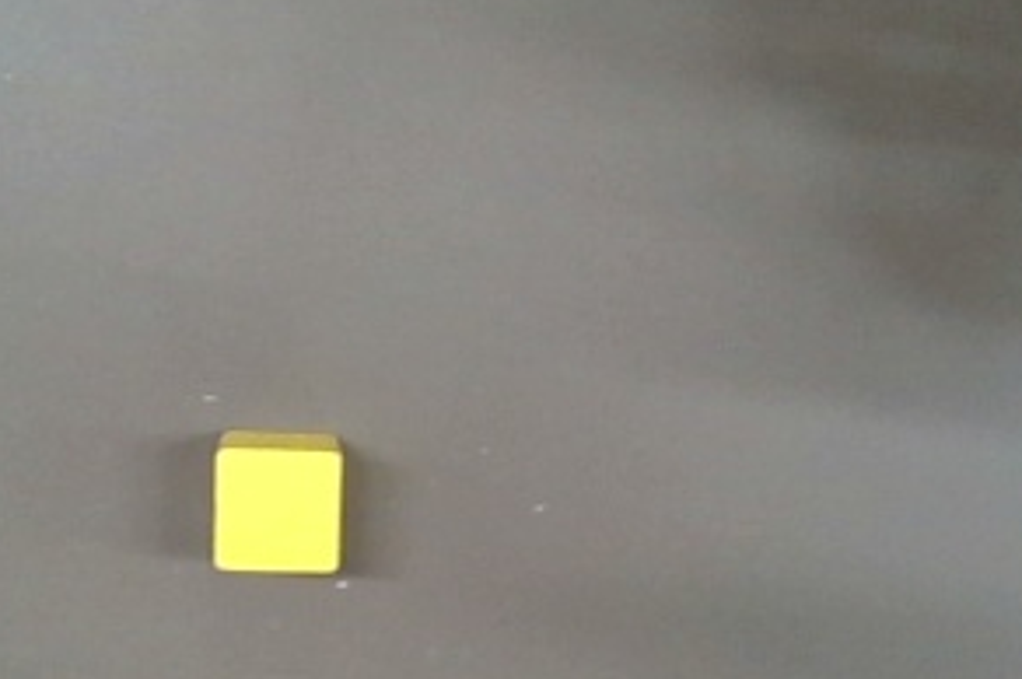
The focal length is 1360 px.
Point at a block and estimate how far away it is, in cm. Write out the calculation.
Pixel: (274, 502)
Opposite edges: (280, 432), (280, 575)
Size in the image = 575 - 432 = 143 px
Physical size ≈ 5.7 cm
Depth = focal length × physical size / size in the image = 1360 × 5.7 / 143 = 54.2 cm
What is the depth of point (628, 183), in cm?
58.0
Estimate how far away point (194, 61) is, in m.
0.57
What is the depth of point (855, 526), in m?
0.60
